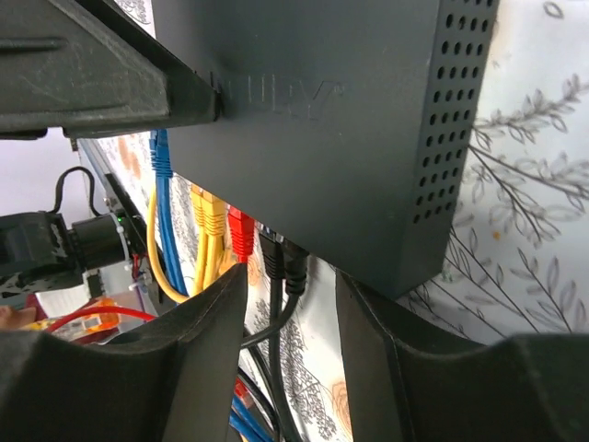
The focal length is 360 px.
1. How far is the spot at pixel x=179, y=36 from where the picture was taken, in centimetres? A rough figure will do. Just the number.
16
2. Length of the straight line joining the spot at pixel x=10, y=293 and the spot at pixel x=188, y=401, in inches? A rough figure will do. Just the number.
16
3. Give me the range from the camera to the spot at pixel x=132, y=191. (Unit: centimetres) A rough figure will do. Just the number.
41
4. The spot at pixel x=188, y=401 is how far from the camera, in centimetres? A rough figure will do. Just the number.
7
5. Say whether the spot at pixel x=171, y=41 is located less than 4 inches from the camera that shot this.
no
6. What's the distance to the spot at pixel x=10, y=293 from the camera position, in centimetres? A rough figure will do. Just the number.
37
